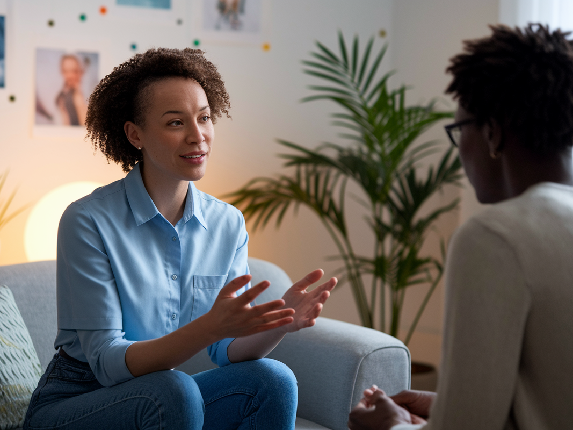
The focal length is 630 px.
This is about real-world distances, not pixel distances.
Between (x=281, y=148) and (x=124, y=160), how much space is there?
1.66 m

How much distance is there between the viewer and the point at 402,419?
963mm

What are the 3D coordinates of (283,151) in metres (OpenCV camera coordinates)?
(-0.02, -0.32, 3.16)

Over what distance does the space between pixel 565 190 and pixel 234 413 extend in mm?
844

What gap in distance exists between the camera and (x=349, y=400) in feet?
5.34

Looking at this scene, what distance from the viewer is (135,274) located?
133 centimetres

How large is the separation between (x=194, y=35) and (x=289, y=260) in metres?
1.19

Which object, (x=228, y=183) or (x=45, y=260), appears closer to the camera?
(x=45, y=260)

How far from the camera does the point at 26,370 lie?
157 centimetres

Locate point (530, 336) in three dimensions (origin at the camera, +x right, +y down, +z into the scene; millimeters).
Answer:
(294, 147, 763)

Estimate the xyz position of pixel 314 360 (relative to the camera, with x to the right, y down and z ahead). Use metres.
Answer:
(0.08, 0.40, 1.73)

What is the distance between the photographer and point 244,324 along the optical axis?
110cm

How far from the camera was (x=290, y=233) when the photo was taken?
321 cm

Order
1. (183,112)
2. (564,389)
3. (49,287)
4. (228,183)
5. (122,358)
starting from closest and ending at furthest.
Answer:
(564,389) < (122,358) < (183,112) < (49,287) < (228,183)

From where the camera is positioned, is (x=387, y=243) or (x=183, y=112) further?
(x=387, y=243)

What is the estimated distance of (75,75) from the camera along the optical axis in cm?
268

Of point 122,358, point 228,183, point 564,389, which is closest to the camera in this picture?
point 564,389

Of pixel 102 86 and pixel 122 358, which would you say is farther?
pixel 102 86

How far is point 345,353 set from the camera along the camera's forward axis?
165 centimetres

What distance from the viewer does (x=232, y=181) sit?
3043mm

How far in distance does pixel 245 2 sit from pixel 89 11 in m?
0.73

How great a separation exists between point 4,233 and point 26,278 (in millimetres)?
923

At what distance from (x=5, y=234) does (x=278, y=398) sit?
5.73 feet
